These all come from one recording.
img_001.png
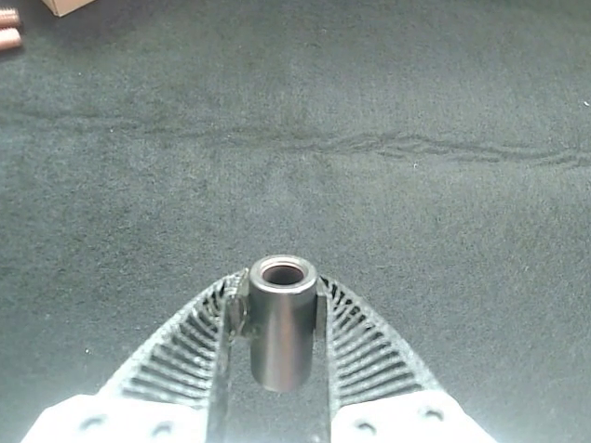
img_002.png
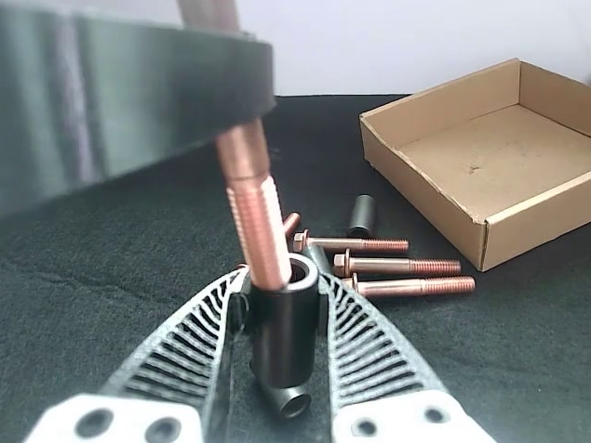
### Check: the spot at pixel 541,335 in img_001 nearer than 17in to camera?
Yes.

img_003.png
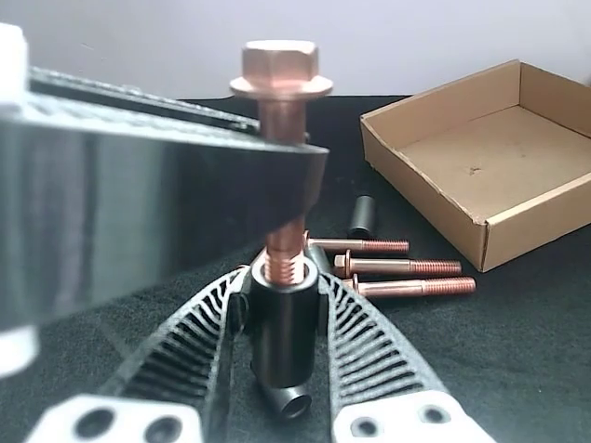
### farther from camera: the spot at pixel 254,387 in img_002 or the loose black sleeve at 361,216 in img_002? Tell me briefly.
Farther: the loose black sleeve at 361,216 in img_002

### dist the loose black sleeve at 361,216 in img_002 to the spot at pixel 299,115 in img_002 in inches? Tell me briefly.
Close to 7.8in.

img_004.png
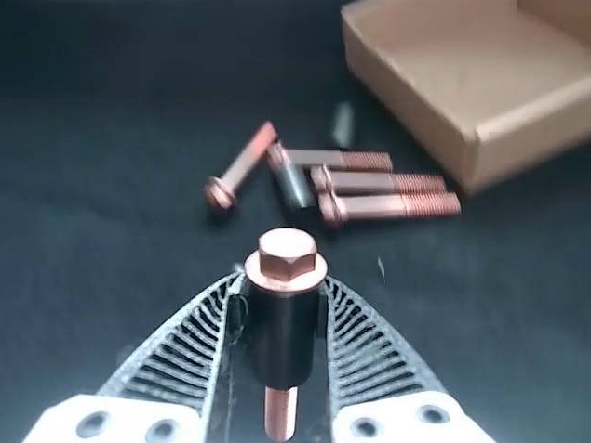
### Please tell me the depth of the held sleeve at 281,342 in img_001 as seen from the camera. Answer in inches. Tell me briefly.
4.9in or so.

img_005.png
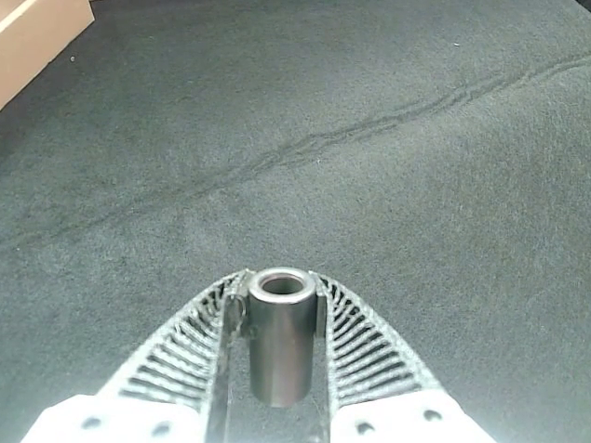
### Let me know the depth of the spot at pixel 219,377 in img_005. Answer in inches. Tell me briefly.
3.6in or so.

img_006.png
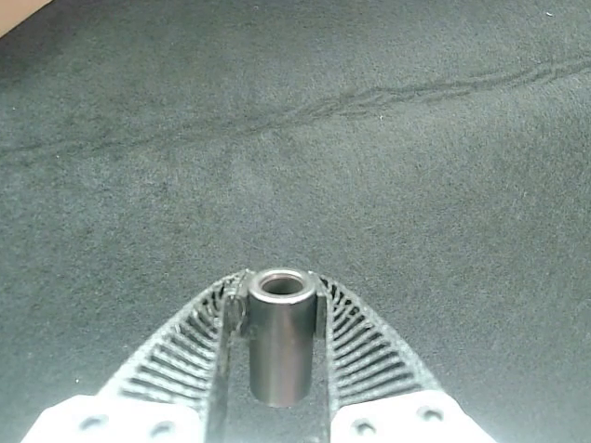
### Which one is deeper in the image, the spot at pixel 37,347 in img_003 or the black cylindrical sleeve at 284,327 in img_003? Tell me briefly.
Farther: the spot at pixel 37,347 in img_003

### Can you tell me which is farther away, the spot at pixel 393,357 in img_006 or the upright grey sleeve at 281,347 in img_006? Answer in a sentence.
The upright grey sleeve at 281,347 in img_006 is further away.

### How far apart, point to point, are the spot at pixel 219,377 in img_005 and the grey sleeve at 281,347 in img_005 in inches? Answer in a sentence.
It comes to 1.3in.

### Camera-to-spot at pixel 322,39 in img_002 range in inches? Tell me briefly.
17.3in.

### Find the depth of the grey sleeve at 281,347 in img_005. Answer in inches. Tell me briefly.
Approximately 4.8in.

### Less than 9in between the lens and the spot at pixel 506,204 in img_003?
No.

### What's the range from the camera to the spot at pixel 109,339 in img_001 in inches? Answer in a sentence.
It's 7.7in away.

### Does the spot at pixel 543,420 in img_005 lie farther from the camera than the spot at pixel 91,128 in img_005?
No.

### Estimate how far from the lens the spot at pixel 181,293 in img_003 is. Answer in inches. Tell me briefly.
Roughly 11.6in from the viewpoint.

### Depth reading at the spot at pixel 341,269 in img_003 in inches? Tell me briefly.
About 10.3in from the camera.

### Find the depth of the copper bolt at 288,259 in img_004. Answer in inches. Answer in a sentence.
The depth is 4.4in.

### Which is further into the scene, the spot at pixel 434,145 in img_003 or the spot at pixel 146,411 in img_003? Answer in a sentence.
My answer is the spot at pixel 434,145 in img_003.

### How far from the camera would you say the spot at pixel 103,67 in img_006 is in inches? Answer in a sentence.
The spot at pixel 103,67 in img_006 sits about 9.5in away.

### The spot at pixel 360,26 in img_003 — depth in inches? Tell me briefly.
Estimated at 16.6in.

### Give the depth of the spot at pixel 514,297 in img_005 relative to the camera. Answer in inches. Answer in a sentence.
The depth is 10.1in.

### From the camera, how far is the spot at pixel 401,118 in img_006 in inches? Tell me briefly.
10.5in or so.

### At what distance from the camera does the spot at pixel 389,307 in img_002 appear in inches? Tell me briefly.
Around 10.1in.

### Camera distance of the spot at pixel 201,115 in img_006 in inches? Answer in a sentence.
It's 9.5in away.

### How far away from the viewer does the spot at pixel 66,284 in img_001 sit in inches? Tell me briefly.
Somewhere near 7.8in.

